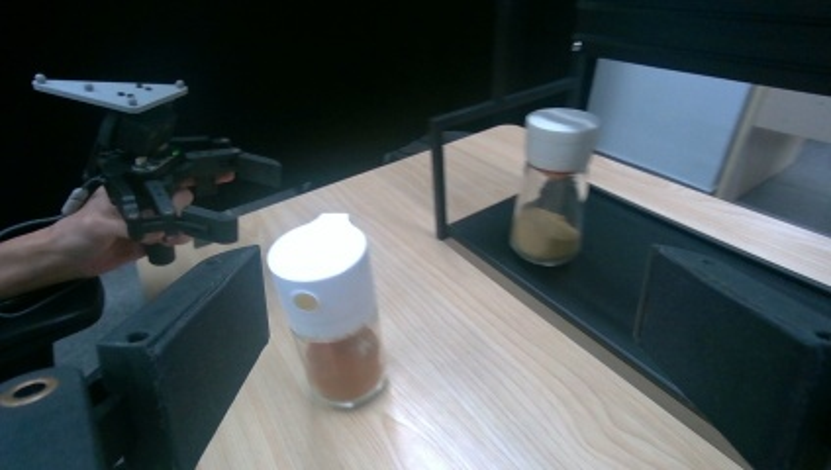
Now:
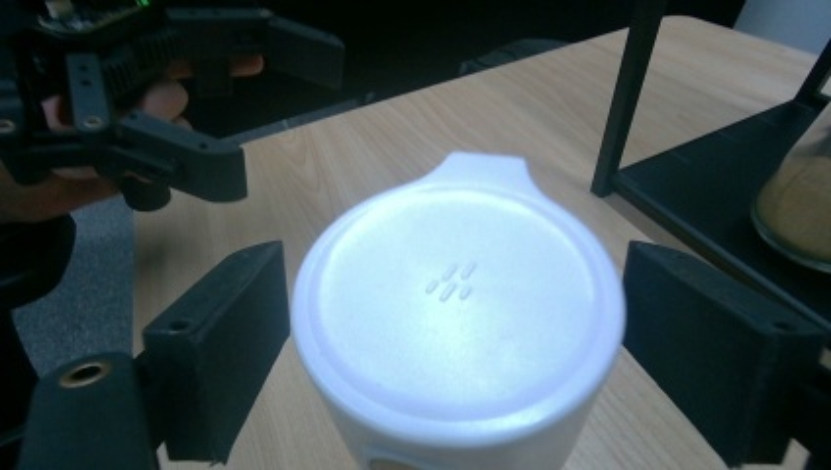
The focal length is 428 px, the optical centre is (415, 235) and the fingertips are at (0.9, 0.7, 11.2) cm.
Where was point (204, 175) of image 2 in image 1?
[219, 231]
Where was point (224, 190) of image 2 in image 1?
[227, 237]
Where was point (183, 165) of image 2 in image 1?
[210, 226]
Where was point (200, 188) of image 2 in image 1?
[217, 237]
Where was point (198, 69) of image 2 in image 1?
[198, 181]
